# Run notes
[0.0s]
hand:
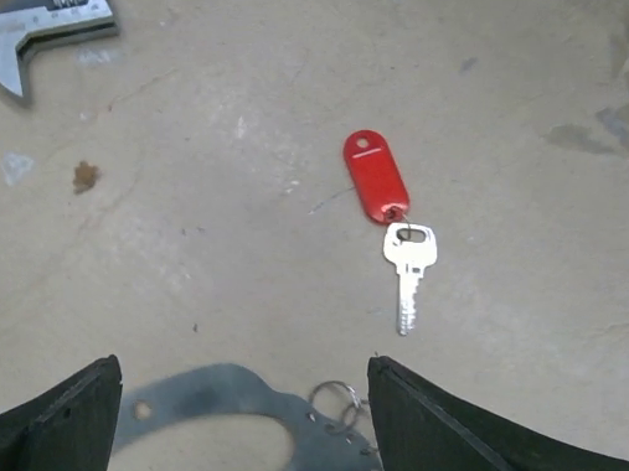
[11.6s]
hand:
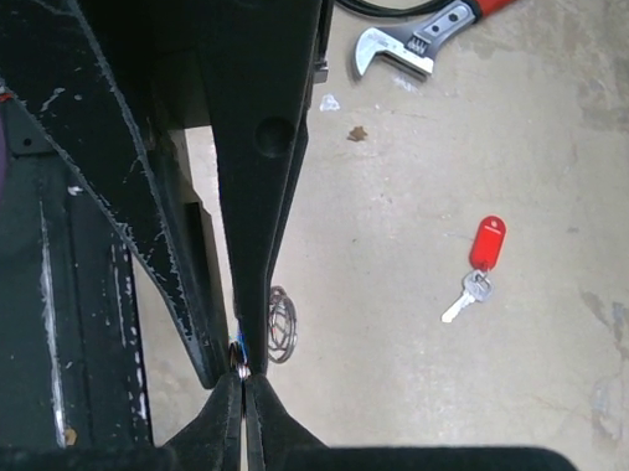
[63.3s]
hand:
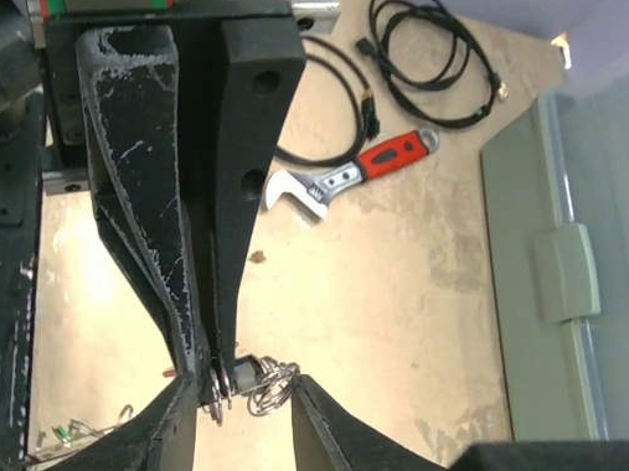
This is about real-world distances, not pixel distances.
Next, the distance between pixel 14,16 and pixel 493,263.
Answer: About 0.549 meters
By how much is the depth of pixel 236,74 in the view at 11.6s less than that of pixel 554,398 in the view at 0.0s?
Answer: 0.161 meters
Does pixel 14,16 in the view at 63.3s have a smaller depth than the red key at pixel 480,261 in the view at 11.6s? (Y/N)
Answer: Y
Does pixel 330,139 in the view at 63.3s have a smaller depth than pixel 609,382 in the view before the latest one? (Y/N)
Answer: N
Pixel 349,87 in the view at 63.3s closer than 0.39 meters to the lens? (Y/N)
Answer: N
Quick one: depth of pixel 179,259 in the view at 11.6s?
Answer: About 0.125 meters
